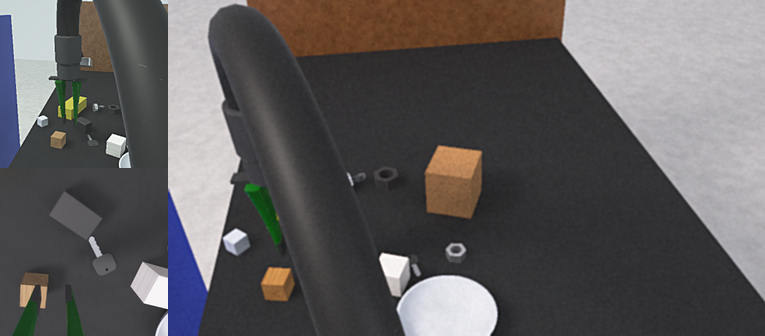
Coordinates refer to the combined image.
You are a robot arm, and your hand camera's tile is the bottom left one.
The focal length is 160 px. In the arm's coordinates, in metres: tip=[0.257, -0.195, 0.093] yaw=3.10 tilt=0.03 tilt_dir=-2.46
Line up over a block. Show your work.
Block: at (29, 285)
Going straight down, the gripper lands at: (54, 268)
Gap right in the picture ~ -0.028 m
Gap up in the picture ~ -0.007 m
Picture right, in the arm's axes = (cos(yaw), sin(yaw)) = (cos(3.10), sin(3.10)) = (-0.999, 0.042)
Picture up, in the arm's axes = (-sin(yaw), cos(yaw)) = (-0.042, -0.999)
Move = gap right * picture right + gap up * picture up = -0.028 * (-0.999, 0.042) + (-0.007) * (-0.042, -0.999) = (0.028, 0.006) m
Goal = tip + move = (0.257, -0.195) + (0.028, 0.006) = (0.285, -0.189) m
Length of the move = sqrt(0.028**2 + 0.006**2) = 0.029 m
Already lined up (within 0.02 m)? 0.029 >= 0.02, so no
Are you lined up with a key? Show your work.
Key: at (102, 259)
Going straight down, the gripper lands at: (54, 268)
Gap right in the picture ~ 0.061 m
Gap up in the picture ~ 0.013 m
Picture right, in the arm's axes = (cos(yaw), sin(yaw)) = (cos(3.10), sin(3.10)) = (-0.999, 0.042)
Picture up, in the arm's axes = (-sin(yaw), cos(yaw)) = (-0.042, -0.999)
Move = gap right * picture right + gap up * picture up = 0.061 * (-0.999, 0.042) + 0.013 * (-0.042, -0.999) = (-0.061, -0.010) m
Goal = tip + move = (0.257, -0.195) + (-0.061, -0.010) = (0.196, -0.205) m
Length of the move = sqrt((-0.061)**2 + (-0.010)**2) = 0.062 m
Lined up (within 0.02 m)? 0.062 >= 0.02, so no
